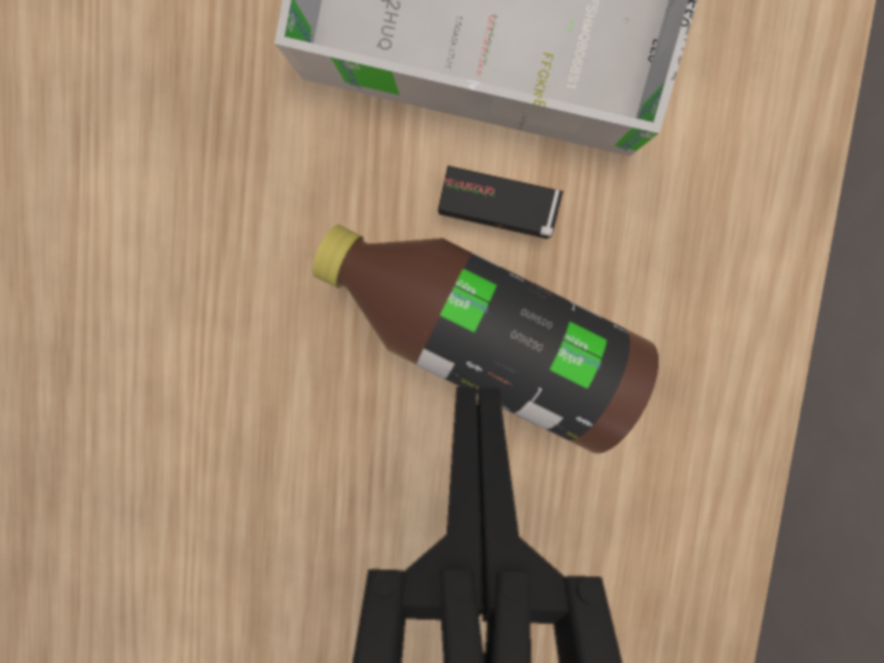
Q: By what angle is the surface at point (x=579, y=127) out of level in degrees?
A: 90
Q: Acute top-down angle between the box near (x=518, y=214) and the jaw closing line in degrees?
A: 11
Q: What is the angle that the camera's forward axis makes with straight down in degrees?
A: 6
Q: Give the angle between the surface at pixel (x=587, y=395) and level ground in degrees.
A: 7
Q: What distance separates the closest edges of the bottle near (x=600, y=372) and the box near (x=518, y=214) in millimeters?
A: 18
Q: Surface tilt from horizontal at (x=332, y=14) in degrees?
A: 0
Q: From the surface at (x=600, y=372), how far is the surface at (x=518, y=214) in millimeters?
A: 95
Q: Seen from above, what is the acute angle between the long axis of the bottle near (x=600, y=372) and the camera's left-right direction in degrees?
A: 26
